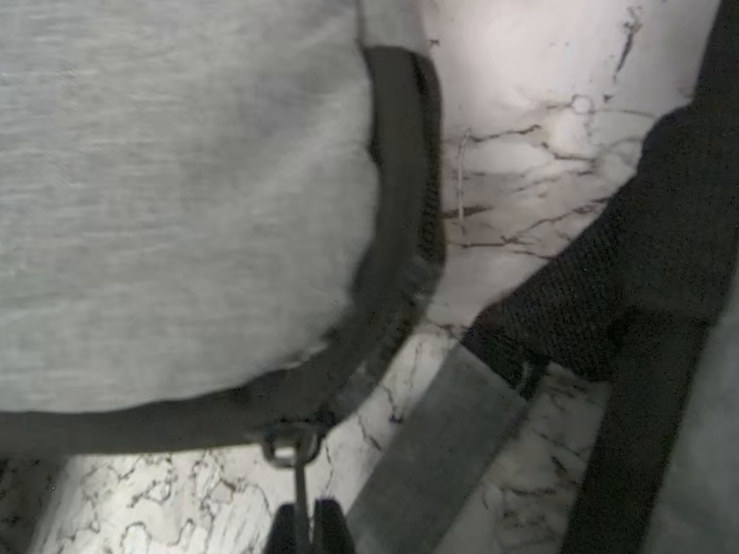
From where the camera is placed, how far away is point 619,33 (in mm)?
137

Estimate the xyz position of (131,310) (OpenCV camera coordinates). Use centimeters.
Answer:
(-4.2, 0.5, 8.7)

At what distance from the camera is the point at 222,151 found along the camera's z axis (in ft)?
0.297

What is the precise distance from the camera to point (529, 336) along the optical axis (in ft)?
0.393

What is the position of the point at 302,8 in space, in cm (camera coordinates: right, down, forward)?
(-1.3, -4.8, 9.7)

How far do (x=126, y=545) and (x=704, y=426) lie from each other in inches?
5.02

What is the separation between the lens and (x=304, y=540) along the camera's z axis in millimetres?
83

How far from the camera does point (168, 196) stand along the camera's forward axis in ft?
0.290

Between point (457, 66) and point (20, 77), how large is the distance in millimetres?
104

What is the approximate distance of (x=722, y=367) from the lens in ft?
0.278

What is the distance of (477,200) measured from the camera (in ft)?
0.438

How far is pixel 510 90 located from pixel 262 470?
110mm

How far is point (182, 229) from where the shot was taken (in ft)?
0.290

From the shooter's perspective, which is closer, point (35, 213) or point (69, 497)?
point (35, 213)

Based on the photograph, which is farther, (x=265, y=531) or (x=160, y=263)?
(x=265, y=531)

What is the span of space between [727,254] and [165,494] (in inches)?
5.06

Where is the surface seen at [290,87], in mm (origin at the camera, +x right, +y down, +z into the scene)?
(-15, -33, 94)

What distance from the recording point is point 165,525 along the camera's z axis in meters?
0.129

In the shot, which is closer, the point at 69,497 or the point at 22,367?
the point at 22,367

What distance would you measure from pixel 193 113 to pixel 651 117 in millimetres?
108
